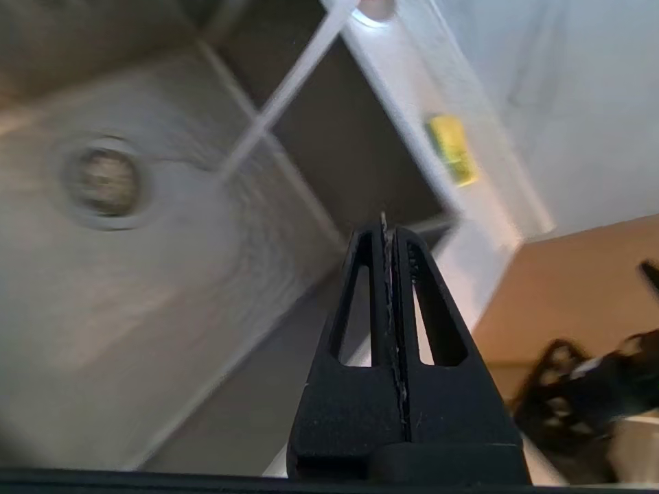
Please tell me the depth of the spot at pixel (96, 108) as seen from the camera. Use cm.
56 centimetres

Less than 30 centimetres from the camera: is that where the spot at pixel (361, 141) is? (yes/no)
no

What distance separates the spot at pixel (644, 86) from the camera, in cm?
50 centimetres

